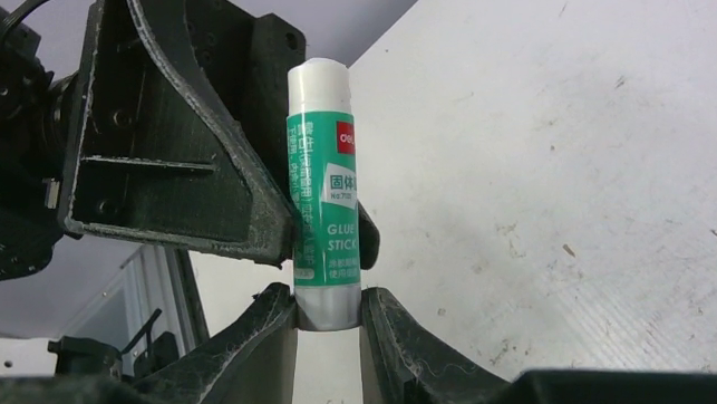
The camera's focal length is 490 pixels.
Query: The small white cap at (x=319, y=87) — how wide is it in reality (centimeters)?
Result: Just about 1.7 centimeters.
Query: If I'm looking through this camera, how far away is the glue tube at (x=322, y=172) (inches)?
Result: Roughly 5.2 inches.
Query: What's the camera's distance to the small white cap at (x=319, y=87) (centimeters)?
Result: 13.4 centimeters or so.
